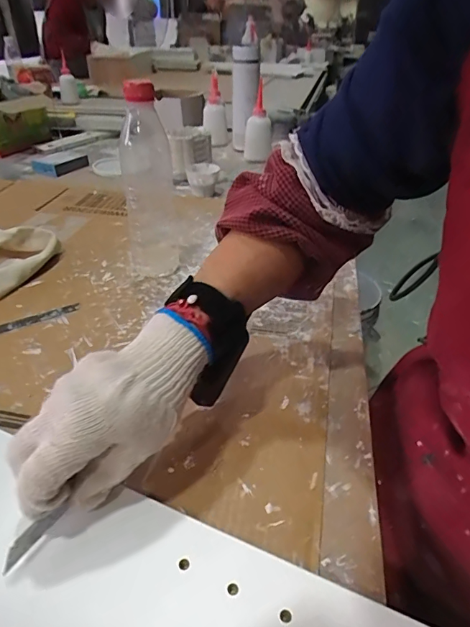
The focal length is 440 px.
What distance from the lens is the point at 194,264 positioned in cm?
60.1

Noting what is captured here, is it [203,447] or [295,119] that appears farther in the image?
[295,119]

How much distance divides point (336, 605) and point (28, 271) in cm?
49.0

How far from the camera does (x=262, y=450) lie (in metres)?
0.345

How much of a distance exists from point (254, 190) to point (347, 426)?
0.690 ft

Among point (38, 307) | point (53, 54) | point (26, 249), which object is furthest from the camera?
point (53, 54)

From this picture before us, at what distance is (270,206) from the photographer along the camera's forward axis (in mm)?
324

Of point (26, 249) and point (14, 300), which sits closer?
point (14, 300)

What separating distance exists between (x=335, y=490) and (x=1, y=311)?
1.327 feet

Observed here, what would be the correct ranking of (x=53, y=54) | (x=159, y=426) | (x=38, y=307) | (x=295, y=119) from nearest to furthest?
(x=159, y=426), (x=38, y=307), (x=295, y=119), (x=53, y=54)

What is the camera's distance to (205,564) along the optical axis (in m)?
0.262

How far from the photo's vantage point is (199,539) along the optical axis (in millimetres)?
274

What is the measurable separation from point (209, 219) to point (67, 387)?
0.506m

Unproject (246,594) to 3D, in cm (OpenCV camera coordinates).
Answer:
(0.6, 15.9, 24.9)

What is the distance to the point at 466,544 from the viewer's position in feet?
0.933

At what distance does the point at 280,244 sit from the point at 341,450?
0.171 m

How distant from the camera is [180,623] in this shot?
238 millimetres

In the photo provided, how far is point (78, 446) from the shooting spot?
246 millimetres

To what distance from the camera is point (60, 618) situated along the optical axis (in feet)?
0.778

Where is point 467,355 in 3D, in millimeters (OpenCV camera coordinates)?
(113, 20, 214)

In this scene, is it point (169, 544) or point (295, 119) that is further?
point (295, 119)

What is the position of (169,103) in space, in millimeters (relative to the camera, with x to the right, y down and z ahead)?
(-160, -519, 1086)

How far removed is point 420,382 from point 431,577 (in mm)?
140
